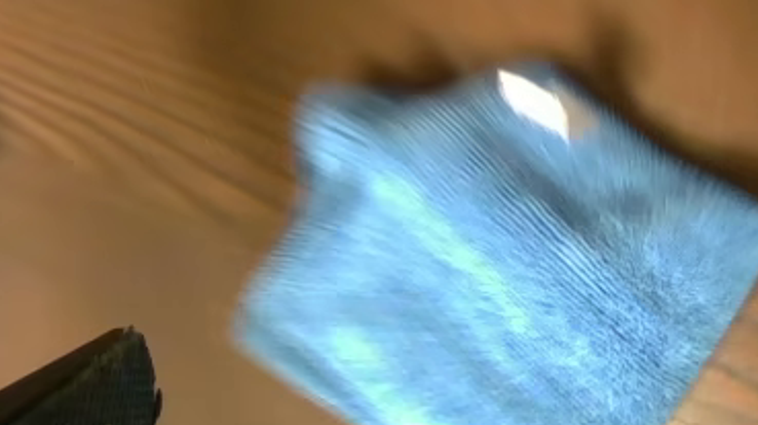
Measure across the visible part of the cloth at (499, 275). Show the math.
True size ≈ 15.3 cm
Edge pixels: (299, 147), (683, 393)
Size in pixels = √((683 - 299)² + (393 - 147)²) = 456 px
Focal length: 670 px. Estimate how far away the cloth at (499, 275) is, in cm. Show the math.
Distance = focal length · true size / size in pixels = 670 · 15.3 / 456 = 22.5 cm
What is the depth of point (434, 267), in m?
0.221
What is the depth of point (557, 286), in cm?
20.9
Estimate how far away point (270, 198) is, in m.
0.303
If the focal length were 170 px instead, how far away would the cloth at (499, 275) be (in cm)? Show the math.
Distance = focal length · true size / size in pixels = 170 · 15.3 / 456 = 5.7 cm
